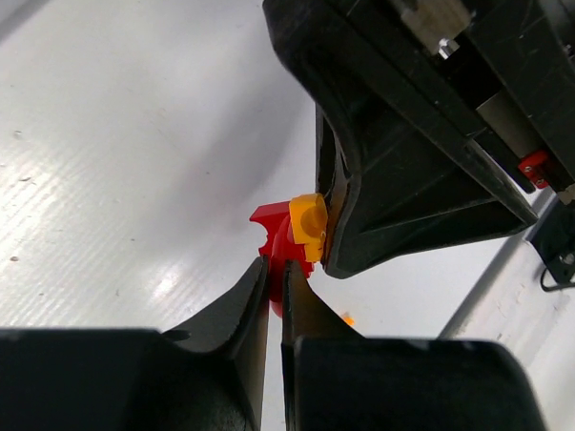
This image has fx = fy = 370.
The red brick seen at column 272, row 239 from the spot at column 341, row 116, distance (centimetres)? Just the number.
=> 8.4
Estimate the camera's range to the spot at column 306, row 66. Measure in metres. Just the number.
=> 0.067
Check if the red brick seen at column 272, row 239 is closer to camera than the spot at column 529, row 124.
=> No.
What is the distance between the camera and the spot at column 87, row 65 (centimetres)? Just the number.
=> 19.4
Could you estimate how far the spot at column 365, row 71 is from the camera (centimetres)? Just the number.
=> 6.9
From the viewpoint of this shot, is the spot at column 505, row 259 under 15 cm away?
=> No.
